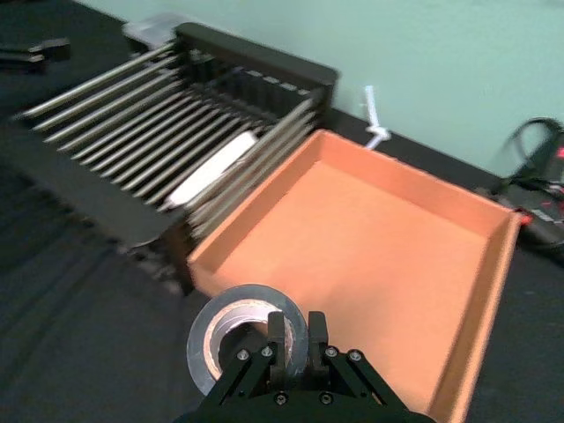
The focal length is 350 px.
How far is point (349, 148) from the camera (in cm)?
35.6
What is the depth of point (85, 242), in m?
0.309
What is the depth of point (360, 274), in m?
0.296
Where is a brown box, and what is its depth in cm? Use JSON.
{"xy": [373, 242], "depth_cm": 31.8}
